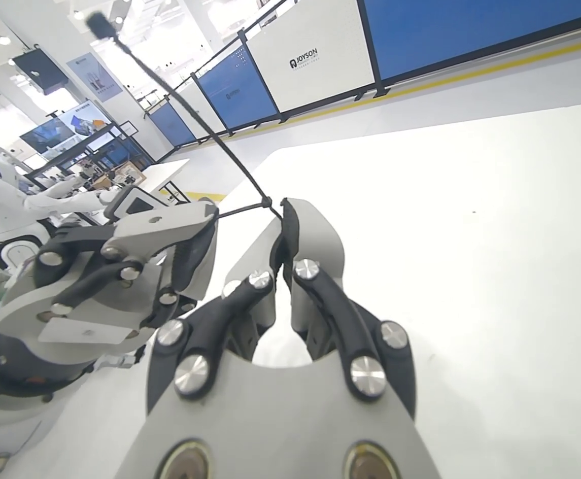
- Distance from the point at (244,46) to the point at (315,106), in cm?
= 102
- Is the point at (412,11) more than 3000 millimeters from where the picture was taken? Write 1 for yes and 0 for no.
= 0
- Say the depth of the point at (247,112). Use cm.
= 309
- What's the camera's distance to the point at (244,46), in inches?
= 92
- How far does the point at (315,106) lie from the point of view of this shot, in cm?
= 251
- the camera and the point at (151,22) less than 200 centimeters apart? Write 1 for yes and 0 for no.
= 0
